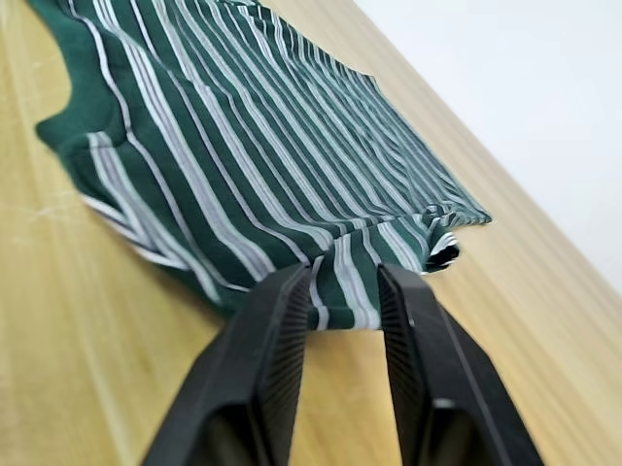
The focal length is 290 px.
From the lens, point (108, 317) is about 4.4 in away.
The real-world distance between the cloth near (214, 126) and point (348, 160) is approximately 5.0 in.
From the viewpoint of this photo, the cloth near (214, 126) is 7.6 in away.
The depth of point (511, 314) is 11.2 in.
The camera is separated from point (348, 160) by 10.9 in.
